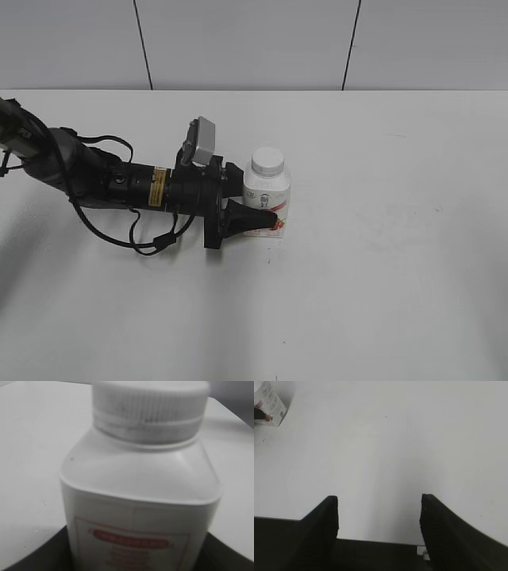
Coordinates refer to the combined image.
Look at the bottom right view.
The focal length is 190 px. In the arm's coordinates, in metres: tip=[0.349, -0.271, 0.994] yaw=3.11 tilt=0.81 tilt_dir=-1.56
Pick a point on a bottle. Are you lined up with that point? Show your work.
Bottle: pixel (270, 403)
Spot straight below the gripper: (383, 533)
Gap right in the picture ≈ -0.213 m
Gap up in the picture ≈ 0.237 m
Picture right, in the arm's axes = (cos(yaw), sin(yaw)) = (cos(3.11), sin(3.11)) = (-1.000, 0.032)
Picture up, in the arm's axes = (-sin(yaw), cos(yaw)) = (-0.032, -1.000)
Move = gap right * picture right + gap up * picture up = -0.213 * (-1.000, 0.032) + 0.237 * (-0.032, -1.000) = (0.205, -0.244) m
New position = tip + move = (0.349, -0.271) + (0.205, -0.244) = (0.554, -0.515) m
Length of the move = sqrt(0.205^2 + (-0.244)^2) = 0.319 m
Lined up (within 0.02 m)? 0.319 >= 0.02, so no
